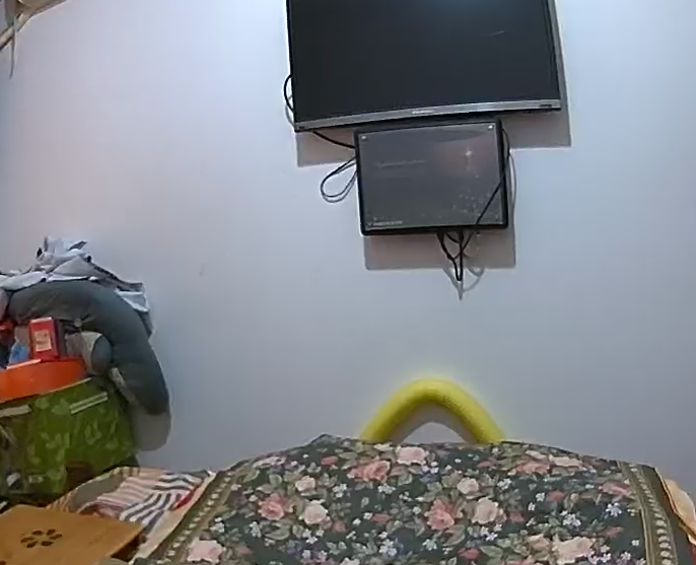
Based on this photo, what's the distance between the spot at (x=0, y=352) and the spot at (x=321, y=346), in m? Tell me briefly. That's roughly 1.04 m.
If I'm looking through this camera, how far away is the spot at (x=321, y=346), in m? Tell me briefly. Depth: 1.84 m.
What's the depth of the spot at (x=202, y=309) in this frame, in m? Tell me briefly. Looks like 1.95 m.
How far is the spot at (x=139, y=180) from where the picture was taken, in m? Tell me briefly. Depth: 1.98 m.
